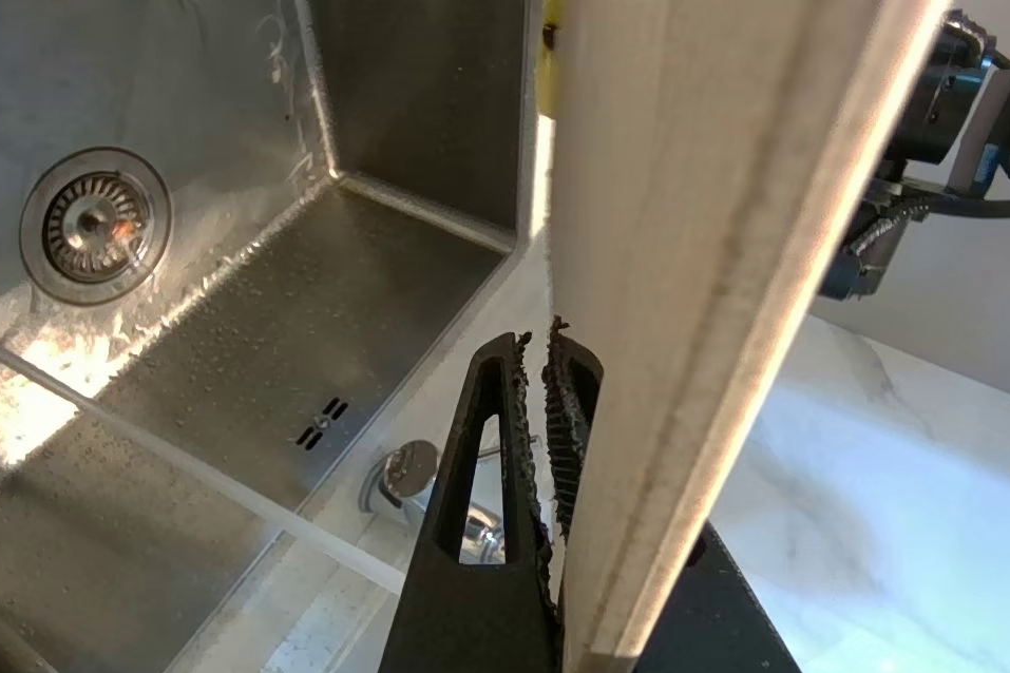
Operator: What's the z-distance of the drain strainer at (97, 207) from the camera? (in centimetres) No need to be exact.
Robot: 48 cm
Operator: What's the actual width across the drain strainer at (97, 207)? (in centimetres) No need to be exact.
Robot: 11 cm
